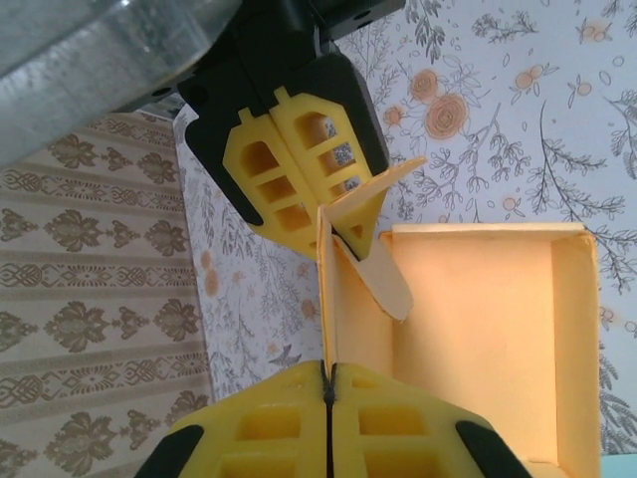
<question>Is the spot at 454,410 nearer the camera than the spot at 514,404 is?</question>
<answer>Yes.</answer>
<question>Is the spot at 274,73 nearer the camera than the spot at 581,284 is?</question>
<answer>Yes.</answer>
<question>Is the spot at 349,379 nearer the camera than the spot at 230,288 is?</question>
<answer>Yes.</answer>
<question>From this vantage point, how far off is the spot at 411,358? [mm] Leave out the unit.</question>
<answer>265</answer>
